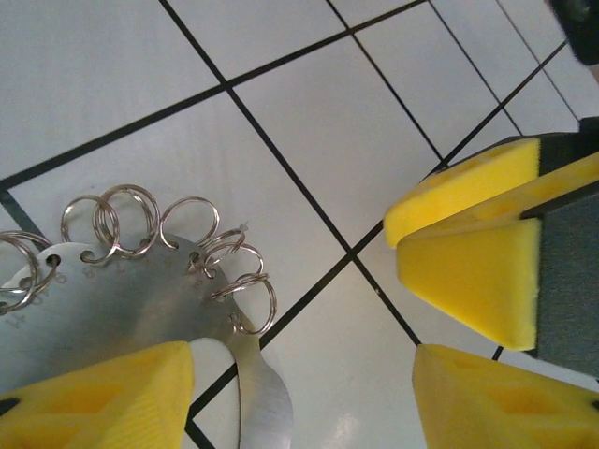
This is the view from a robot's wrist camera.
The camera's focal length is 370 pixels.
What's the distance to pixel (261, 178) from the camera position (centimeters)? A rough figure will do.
17 cm
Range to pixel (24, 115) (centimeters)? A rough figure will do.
13 cm
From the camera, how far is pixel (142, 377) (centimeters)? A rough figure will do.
7 cm
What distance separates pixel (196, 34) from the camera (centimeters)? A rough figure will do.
17 cm
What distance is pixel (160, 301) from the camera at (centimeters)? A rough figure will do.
13 cm
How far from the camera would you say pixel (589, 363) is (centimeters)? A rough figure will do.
8 cm
